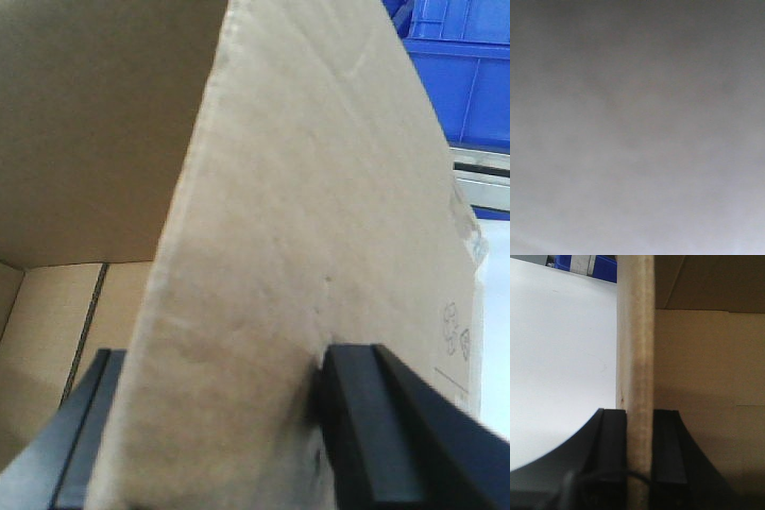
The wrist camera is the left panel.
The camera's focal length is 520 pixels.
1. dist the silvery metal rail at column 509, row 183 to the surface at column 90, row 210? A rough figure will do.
roughly 68 centimeters
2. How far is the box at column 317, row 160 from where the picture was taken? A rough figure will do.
Its depth is about 11 centimeters.
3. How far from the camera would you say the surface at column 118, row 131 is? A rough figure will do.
20 centimeters from the camera.
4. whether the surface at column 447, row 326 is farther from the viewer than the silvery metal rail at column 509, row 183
No
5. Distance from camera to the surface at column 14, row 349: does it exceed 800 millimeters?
No
